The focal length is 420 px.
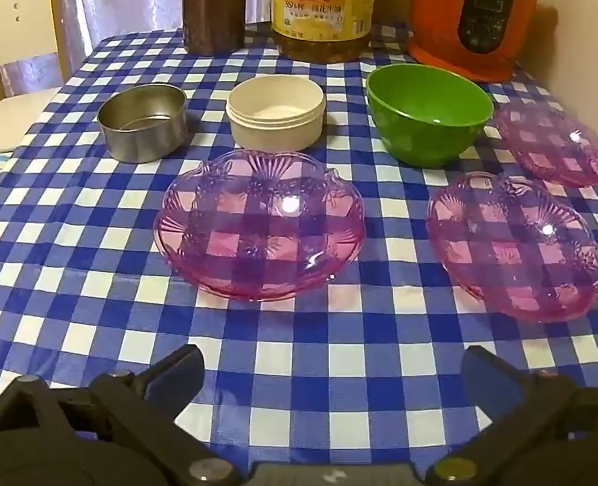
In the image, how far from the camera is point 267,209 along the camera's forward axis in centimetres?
41.1

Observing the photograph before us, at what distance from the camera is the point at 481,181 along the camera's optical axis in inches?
15.64

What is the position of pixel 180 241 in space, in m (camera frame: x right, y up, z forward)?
(-0.110, 0.002, 0.376)

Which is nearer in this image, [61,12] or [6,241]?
[6,241]

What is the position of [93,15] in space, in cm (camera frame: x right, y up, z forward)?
(-88.0, 94.2, 140.5)

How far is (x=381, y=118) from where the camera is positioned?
429mm

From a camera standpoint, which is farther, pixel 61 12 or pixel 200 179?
pixel 61 12

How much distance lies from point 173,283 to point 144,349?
0.067 metres

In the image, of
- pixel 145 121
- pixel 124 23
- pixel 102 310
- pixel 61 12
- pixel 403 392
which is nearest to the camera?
pixel 403 392

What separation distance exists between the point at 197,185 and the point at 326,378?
237 mm

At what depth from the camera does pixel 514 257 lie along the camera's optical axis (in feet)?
1.215

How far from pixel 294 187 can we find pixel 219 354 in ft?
0.649

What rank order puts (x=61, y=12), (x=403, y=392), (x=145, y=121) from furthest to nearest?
(x=61, y=12) → (x=145, y=121) → (x=403, y=392)

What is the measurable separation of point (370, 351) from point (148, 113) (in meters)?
0.408

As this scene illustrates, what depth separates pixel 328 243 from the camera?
37.8 centimetres

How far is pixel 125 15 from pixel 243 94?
4.501ft

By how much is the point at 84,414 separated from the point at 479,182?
40.8 cm

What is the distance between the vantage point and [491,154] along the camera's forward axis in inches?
19.13

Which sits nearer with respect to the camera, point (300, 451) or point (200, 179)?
point (300, 451)

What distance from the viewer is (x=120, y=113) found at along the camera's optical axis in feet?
1.592

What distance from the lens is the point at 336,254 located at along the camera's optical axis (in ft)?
1.196

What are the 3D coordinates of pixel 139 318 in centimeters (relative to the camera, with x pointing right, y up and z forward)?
(-13.2, -6.2, 32.3)

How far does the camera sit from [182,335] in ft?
1.035
